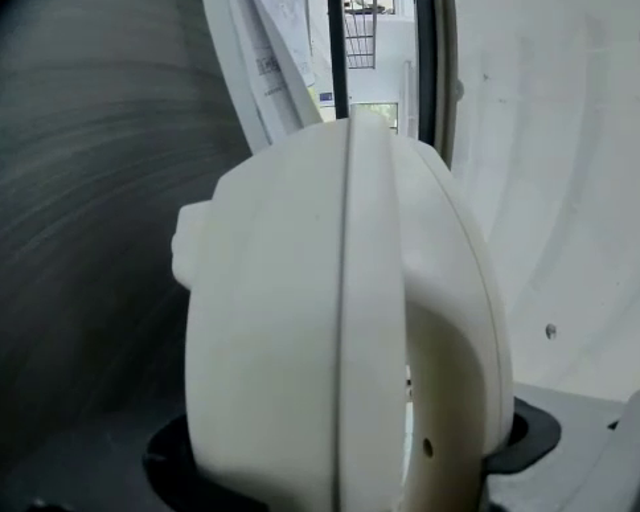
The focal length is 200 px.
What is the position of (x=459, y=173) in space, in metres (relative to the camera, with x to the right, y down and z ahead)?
(3.476, -2.248, 4.279)

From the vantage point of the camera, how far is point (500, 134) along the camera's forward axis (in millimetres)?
2661

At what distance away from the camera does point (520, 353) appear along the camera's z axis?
2234 mm

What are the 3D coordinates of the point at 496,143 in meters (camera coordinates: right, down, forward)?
(3.340, -2.405, 2.829)

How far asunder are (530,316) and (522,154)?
287.4 centimetres

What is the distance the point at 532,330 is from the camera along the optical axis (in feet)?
6.767

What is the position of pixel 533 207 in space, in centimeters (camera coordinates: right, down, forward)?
(342.3, -95.9, 217.1)

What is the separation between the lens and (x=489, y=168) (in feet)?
10.336

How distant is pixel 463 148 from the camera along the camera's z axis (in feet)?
12.914

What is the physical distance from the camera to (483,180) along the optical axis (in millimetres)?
3429

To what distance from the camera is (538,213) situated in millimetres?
2067

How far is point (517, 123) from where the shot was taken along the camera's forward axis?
7.149ft

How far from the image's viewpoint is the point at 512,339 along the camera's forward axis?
8.286 feet

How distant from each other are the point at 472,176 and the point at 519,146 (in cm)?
148.8
